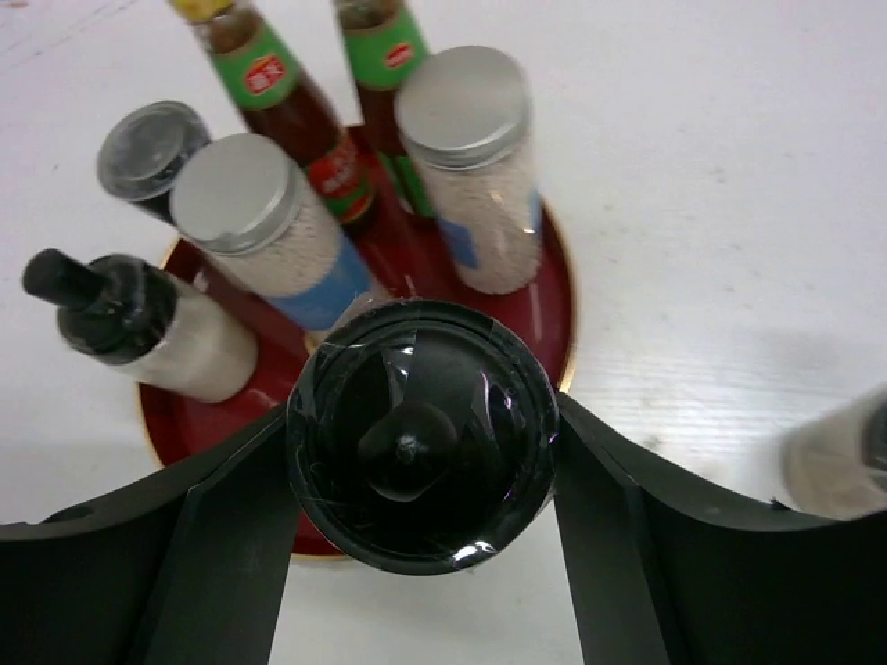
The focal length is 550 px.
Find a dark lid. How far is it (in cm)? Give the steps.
Location: (423, 409)
Edge pixels: (422, 301), (422, 574)
Size in pixels = 574 − 301 = 273 px
True size ≈ 5.9 cm
Distance = focal length × true size ÷ size in pixels = 550 × 5.9 ÷ 273 = 11.9 cm
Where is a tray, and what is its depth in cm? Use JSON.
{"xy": [405, 250], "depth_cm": 38.8}
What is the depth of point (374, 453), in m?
0.114
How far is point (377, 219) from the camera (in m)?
0.401
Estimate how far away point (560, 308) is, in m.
0.342
